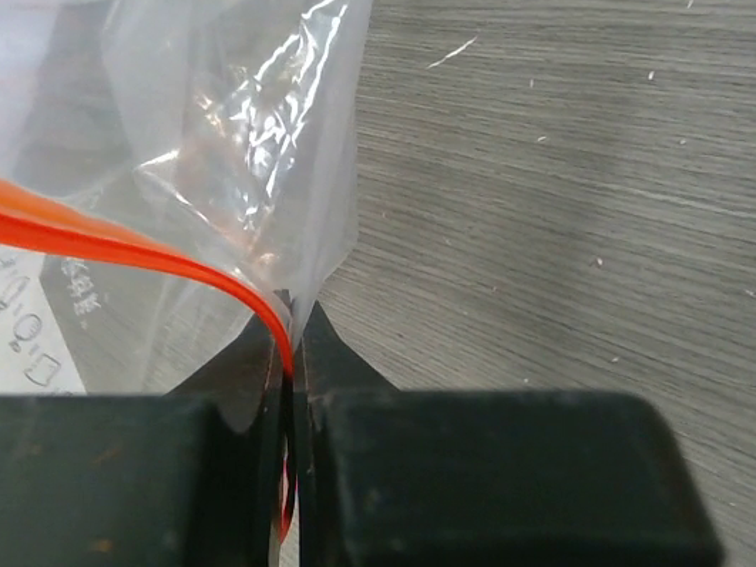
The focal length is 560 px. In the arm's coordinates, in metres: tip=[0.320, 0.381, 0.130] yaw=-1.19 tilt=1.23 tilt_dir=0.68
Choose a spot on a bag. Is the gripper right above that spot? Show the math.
Bag: at (104, 79)
Where the gripper would land: (466, 333)
Error right in the image: about -0.237 m
Error up in the image: about 0.188 m
Image right, in the arm's axes = (cos(yaw), sin(yaw)) = (cos(-1.19), sin(-1.19)) = (0.372, -0.928)
Image up, in the arm's axes = (-sin(yaw), cos(yaw)) = (0.928, 0.372)
Move = error right * image right + error up * image up = -0.237 * (0.372, -0.928) + 0.188 * (0.928, 0.372) = (0.086, 0.290) m
Goal = tip + move = (0.320, 0.381) + (0.086, 0.290) = (0.406, 0.671) m
Distance to move = sqrt(0.086^2 + 0.290^2) = 0.302 m
Lined up (within 0.02 m)? 0.302 >= 0.02, so no
